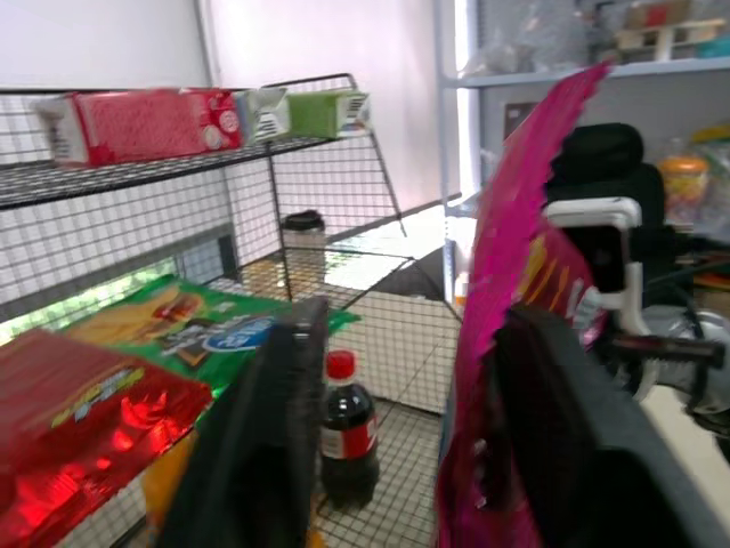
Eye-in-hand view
pixel of the cola bottle ... [345, 440]
